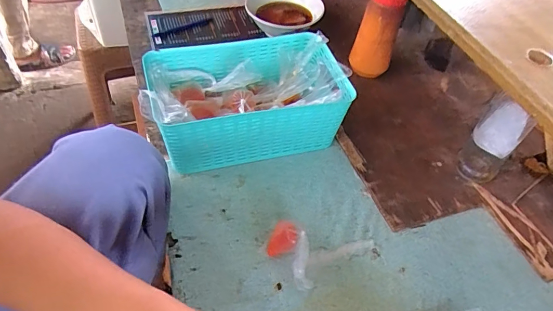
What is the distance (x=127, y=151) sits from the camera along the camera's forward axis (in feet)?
1.195

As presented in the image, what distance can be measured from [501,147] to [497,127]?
30mm

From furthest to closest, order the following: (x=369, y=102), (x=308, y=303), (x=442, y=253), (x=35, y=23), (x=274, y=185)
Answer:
(x=35, y=23) → (x=369, y=102) → (x=274, y=185) → (x=442, y=253) → (x=308, y=303)

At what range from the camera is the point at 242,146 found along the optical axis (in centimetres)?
57.1

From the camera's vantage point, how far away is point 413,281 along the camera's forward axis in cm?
49.3

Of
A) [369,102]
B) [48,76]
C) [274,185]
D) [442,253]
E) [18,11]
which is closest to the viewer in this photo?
[442,253]

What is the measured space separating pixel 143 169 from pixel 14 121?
1569 mm

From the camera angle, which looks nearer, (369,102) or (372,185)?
(372,185)

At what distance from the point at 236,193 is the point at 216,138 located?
0.085 metres

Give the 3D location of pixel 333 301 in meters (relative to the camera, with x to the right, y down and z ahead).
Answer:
(0.068, 0.175, 0.472)

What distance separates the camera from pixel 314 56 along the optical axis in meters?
0.637

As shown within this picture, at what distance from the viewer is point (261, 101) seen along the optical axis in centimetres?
62.6

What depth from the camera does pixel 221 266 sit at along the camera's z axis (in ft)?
1.615

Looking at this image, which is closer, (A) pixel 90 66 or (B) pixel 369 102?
(B) pixel 369 102

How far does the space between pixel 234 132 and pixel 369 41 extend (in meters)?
0.341

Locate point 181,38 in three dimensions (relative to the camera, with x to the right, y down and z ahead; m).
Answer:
(-0.198, -0.244, 0.819)

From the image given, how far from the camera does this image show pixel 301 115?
0.548 metres

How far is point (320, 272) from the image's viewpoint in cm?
49.3

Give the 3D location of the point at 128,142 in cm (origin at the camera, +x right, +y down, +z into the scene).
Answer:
(-14.0, -1.2, 36.9)

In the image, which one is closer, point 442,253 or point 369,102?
point 442,253

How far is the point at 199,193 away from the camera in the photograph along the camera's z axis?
0.561m

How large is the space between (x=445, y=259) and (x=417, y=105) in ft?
1.016

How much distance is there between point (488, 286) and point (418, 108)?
33.1cm
